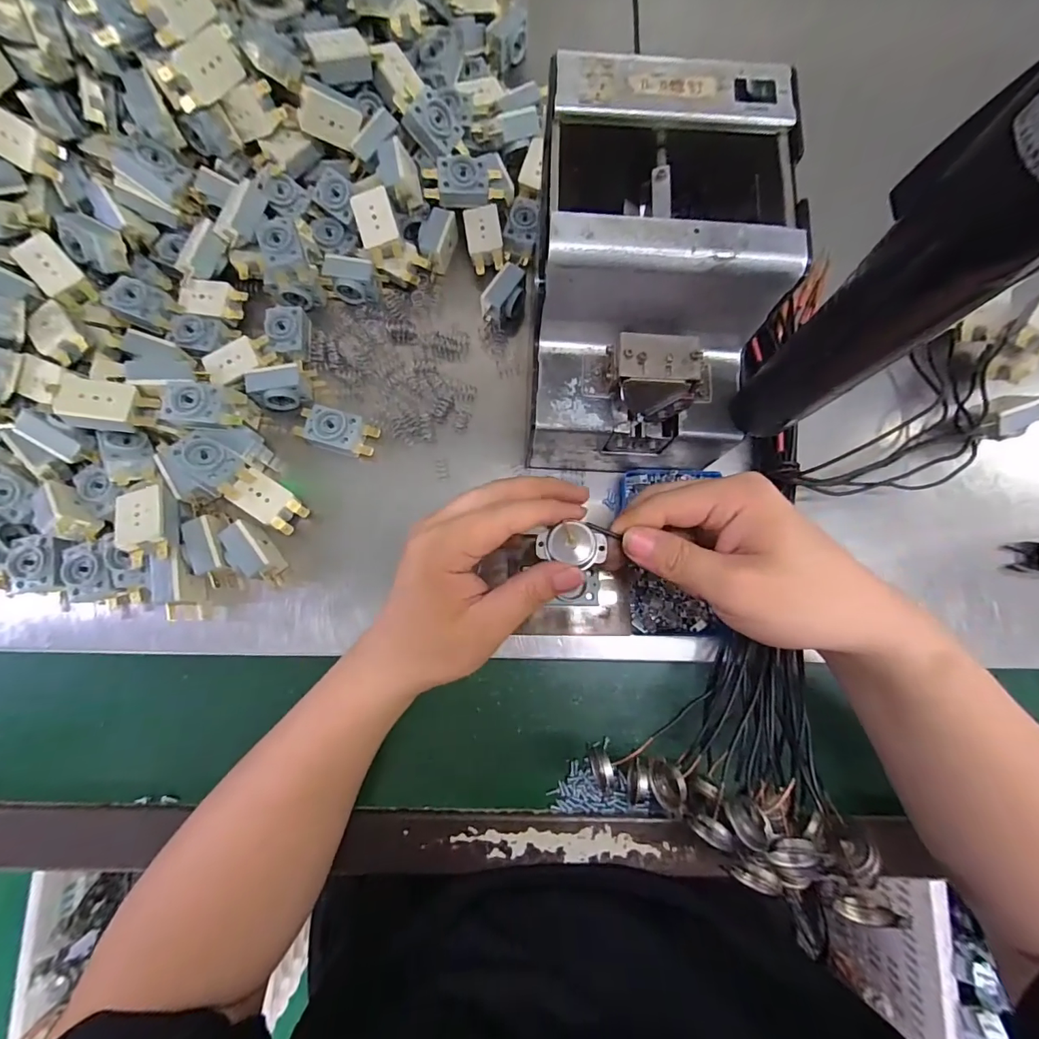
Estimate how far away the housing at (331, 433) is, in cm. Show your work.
Opposite edges: (293, 428), (373, 453)
Actual span ≈ 6.0 cm
Span in the image = √((373 − 293)² + (453 − 428)²) = 84 px
Focal length ≈ 460 px
Distance from the camera = focal length × actual span / span in the image = 460 × 6.0 / 84 = 32.9 cm
